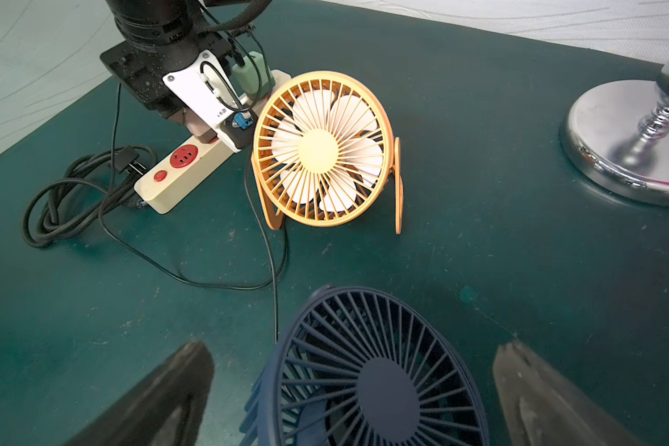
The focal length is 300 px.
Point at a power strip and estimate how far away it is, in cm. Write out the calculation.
Location: (193, 161)
Opposite edges: (169, 154), (196, 186)
Span in the image = √((196 − 169)² + (186 − 154)²) = 42 px
Actual span ≈ 5.4 cm
Depth = focal length × actual span / span in the image = 300 × 5.4 / 42 = 38.6 cm
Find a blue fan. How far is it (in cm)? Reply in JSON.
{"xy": [365, 392], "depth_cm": 15.8}
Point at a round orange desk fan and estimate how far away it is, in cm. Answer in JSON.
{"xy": [327, 146], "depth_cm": 28.3}
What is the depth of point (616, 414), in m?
0.212
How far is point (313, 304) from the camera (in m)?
0.182
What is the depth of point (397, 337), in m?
0.189
